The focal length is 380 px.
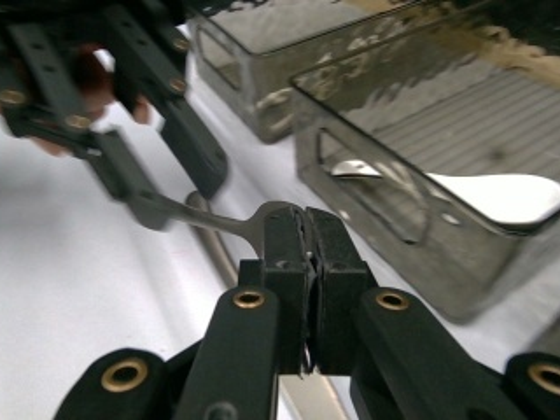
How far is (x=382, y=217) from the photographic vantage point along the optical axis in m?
0.208

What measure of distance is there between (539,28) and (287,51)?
237 millimetres

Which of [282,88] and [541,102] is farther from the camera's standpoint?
[541,102]

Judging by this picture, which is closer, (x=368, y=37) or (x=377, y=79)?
(x=368, y=37)

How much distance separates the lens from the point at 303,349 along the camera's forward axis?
78mm

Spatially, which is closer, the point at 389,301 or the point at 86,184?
the point at 389,301

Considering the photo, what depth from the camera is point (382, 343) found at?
62 millimetres

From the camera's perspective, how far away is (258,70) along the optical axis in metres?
0.263

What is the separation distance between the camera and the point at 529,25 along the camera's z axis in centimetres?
34.3

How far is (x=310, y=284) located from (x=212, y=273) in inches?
6.26

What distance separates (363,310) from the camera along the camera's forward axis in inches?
2.72

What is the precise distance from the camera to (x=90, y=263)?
0.241m

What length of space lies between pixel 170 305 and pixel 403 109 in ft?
0.798

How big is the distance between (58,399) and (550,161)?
338mm

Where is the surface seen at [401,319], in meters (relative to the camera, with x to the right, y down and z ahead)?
(0.021, 0.019, 0.066)

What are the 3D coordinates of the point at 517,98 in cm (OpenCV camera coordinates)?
(19.9, -9.4, 32.9)

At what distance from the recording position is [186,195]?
0.279 metres

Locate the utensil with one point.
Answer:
(256, 228)
